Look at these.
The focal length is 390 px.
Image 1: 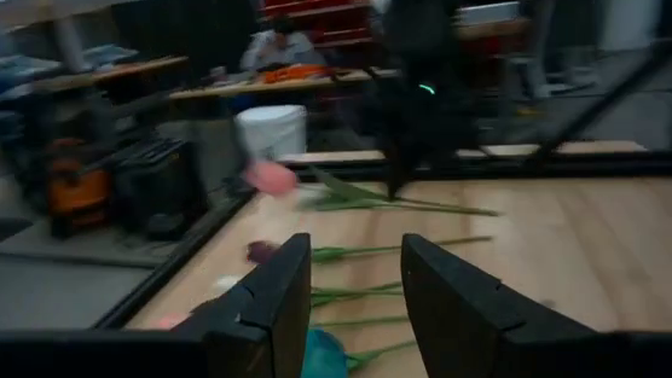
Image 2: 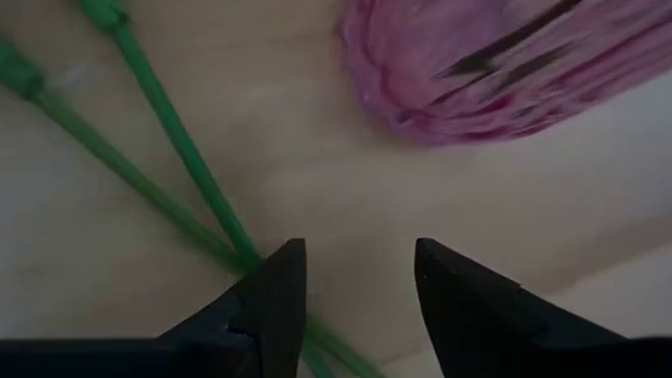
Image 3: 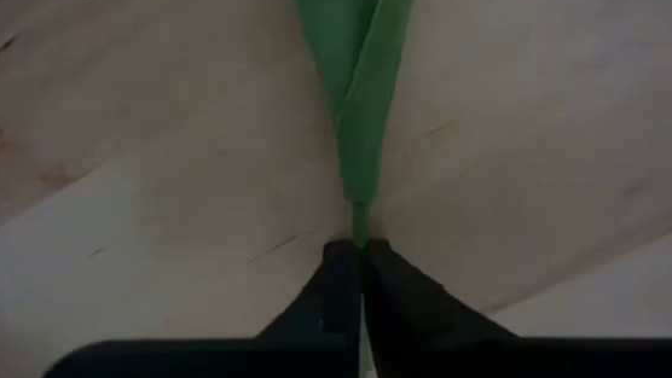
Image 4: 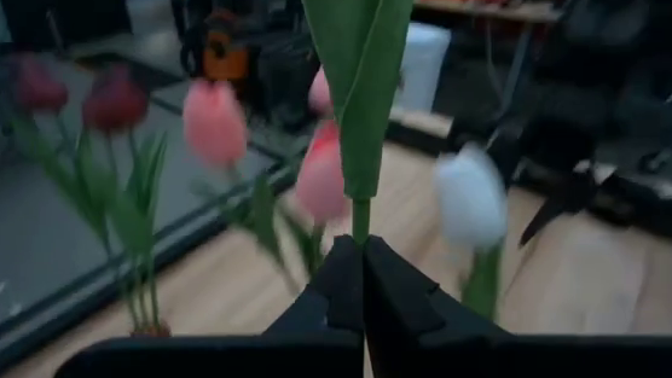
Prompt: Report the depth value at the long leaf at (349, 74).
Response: roughly 0.10 m

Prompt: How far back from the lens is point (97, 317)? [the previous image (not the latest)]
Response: roughly 0.12 m

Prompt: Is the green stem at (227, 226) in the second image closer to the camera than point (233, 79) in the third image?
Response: no

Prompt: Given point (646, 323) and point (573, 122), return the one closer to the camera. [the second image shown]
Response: point (573, 122)

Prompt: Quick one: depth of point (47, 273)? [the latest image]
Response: roughly 1.61 m

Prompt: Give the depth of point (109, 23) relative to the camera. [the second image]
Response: roughly 0.10 m

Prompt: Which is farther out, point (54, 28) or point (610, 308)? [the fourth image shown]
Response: point (54, 28)

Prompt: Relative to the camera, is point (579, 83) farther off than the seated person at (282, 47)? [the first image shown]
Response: no

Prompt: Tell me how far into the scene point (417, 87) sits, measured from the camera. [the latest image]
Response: roughly 2.63 m

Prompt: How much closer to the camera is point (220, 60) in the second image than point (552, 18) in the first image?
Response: 2.53 m

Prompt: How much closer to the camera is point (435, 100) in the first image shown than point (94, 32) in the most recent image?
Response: 3.55 m

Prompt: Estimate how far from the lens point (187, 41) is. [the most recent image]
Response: roughly 3.00 m

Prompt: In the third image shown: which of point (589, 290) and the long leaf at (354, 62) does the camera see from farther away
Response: point (589, 290)

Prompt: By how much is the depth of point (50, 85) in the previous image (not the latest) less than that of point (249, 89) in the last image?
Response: 2.75 m

